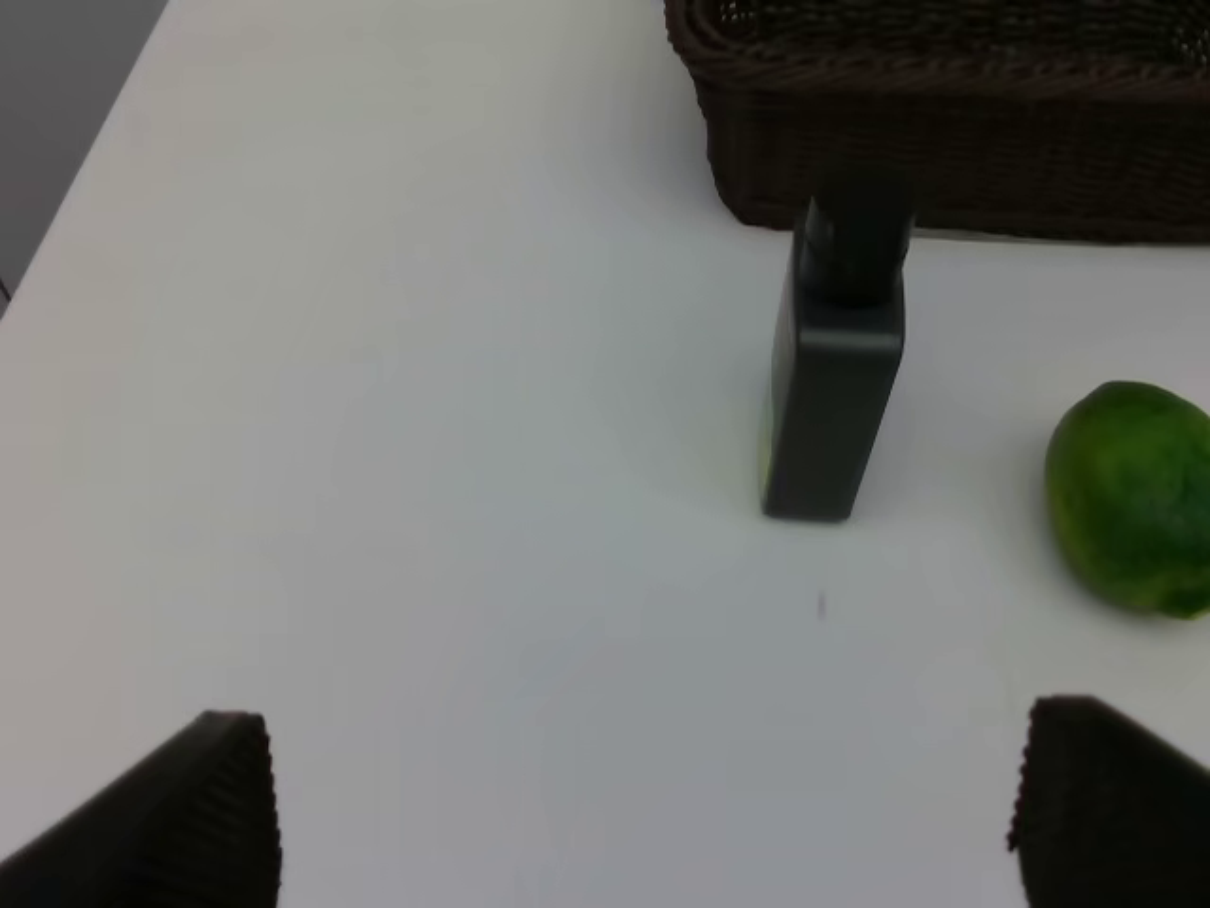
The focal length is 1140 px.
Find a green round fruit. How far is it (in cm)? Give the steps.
Location: (1133, 496)
Edges: (1126, 381), (1126, 610)
Span in the image = 610 − 381 = 229 px
Real span ≈ 8.1 cm
Depth = focal length × real span ÷ span in the image = 1140 × 8.1 ÷ 229 = 40.3 cm
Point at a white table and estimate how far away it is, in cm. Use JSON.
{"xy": [380, 379], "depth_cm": 46.7}
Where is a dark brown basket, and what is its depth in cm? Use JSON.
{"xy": [984, 133], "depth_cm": 46.2}
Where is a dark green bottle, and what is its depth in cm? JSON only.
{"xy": [832, 388], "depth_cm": 36.1}
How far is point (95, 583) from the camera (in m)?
0.41
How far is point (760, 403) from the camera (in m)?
0.47
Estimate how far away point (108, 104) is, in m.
0.59
